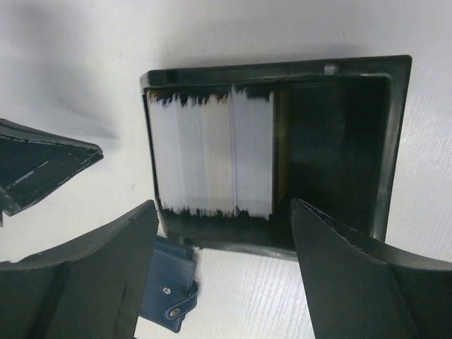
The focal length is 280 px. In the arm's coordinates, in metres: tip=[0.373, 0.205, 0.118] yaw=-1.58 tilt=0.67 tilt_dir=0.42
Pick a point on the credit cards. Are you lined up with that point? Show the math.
Credit cards: at (212, 152)
Going straight down, the gripper lands at: (244, 181)
Offset right in the picture ≈ -0.021 m
Offset up in the picture ≈ 0.019 m
Picture right, in the arm's axes = (cos(yaw), sin(yaw)) = (cos(-1.58), sin(-1.58)) = (-0.009, -1.000)
Picture up, in the arm's axes = (-sin(yaw), cos(yaw)) = (1.000, -0.009)
Move = offset right × picture right + offset up × picture up = -0.021 × (-0.009, -1.000) + 0.019 × (1.000, -0.009) = (0.019, 0.021) m
Goal = tip + move = (0.373, 0.205) + (0.019, 0.021) = (0.392, 0.226) m
Distance to move = √(0.019² + 0.021²) = 0.028 m
Lined up (within 0.02 m)? 0.028 ≥ 0.02, so no
